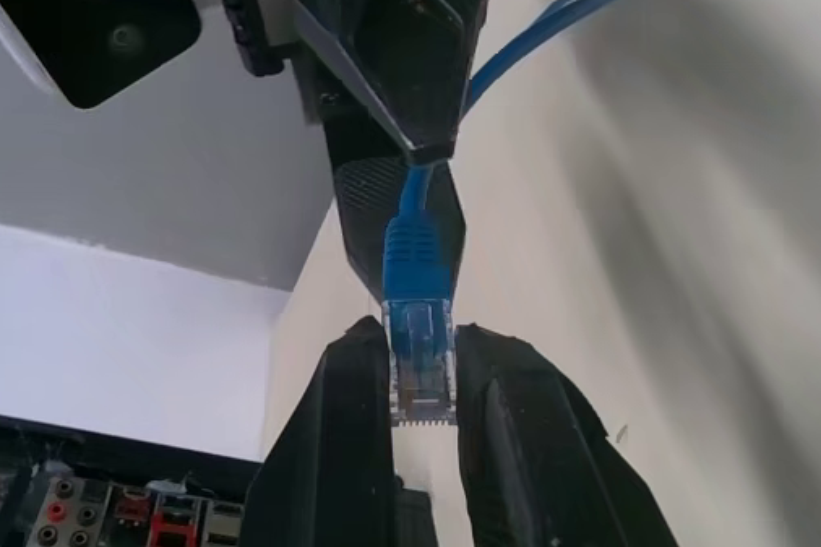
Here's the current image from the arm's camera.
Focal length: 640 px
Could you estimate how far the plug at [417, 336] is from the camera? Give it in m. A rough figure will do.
Approximately 0.10 meters.
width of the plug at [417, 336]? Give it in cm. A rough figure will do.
I'd say 1 centimeter.
